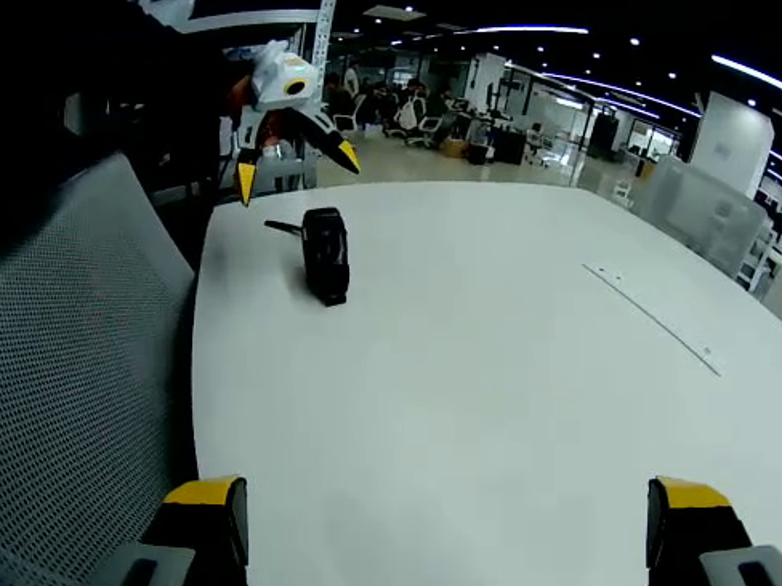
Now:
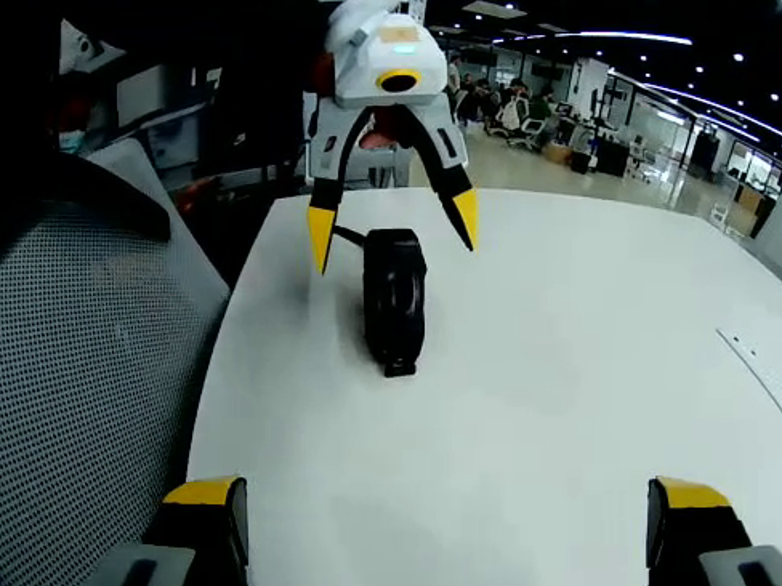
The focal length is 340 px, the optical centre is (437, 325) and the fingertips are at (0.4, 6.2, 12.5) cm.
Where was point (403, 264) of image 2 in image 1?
[331, 227]
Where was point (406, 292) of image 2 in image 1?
[335, 246]
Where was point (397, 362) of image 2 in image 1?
[334, 295]
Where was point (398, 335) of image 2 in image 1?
[333, 278]
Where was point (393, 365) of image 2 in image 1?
[331, 297]
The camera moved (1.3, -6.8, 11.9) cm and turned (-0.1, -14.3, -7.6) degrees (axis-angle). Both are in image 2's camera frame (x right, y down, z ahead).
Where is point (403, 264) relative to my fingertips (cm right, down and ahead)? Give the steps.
Match in image 1: (331, 227)
Lens distortion: too large to triangulate
Estimated depth ~ 24.2 cm
Right of the camera = (x - centre x) * depth / focal length = (403 - 437) * 24.2 / 340 = -2.4 cm
Down from the camera = (y - centre y) * depth / focal length = (264 - 325) * 24.2 / 340 = -4.3 cm
Offset = (right, down, depth) - fingertips = (-2.4, -4.3, 24.2) - (0.4, 6.2, 12.5) = (-2.8, -10.5, 11.7) cm
Is that point where the fingertips would close? no
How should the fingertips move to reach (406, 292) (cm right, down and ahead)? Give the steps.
Match in image 1: (335, 246)
Lens distortion: too large to triangulate
Estimated depth ~ 24.4 cm
Right of the camera = (x - centre x) * depth / focal length = (406 - 437) * 24.4 / 340 = -2.2 cm
Down from the camera = (y - centre y) * depth / focal length = (292 - 325) * 24.4 / 340 = -2.4 cm
Offset = (right, down, depth) - fingertips = (-2.2, -2.4, 24.4) - (0.4, 6.2, 12.5) = (-2.6, -8.6, 11.9) cm
Is that point where the fingertips would close? no
